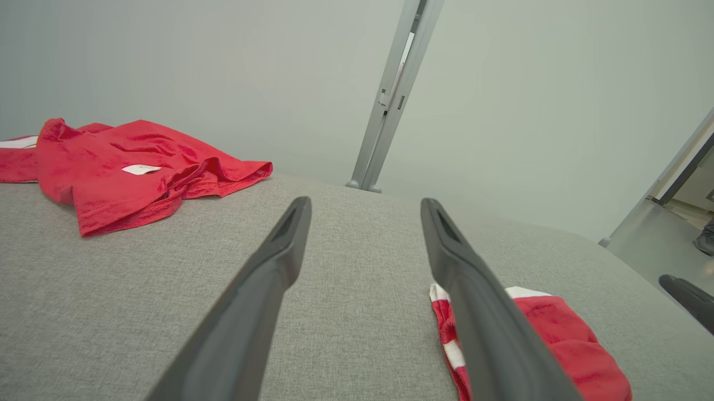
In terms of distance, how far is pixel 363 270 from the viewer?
0.946 ft

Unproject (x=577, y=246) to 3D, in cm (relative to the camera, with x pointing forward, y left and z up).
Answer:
(52.9, -44.4, -11.3)

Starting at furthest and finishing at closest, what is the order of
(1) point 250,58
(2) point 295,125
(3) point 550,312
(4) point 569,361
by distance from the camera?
(2) point 295,125
(1) point 250,58
(3) point 550,312
(4) point 569,361

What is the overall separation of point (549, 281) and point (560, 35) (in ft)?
2.015

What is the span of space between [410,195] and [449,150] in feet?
0.567

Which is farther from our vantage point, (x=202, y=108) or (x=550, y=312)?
(x=202, y=108)

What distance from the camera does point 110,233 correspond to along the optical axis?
0.799 feet

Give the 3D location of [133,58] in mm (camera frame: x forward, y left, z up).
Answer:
(581, 491, 292)

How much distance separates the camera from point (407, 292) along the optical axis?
27.9 centimetres

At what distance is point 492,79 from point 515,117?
133mm

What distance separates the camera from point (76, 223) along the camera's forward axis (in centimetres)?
24.4

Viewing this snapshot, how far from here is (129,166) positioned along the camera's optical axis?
0.319m

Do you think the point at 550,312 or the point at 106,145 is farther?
the point at 106,145

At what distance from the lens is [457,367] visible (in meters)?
0.211

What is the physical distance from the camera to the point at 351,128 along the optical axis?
2.328 feet

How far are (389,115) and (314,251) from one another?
0.502 meters

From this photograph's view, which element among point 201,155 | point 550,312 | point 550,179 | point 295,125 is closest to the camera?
point 550,312

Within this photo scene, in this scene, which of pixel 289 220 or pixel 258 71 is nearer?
pixel 289 220

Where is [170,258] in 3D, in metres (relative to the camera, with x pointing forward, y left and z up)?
(0.237, 0.164, -0.061)

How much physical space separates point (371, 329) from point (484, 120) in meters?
0.676

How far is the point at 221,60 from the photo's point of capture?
60.2 centimetres

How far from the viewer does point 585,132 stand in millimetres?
775

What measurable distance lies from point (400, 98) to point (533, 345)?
0.684m
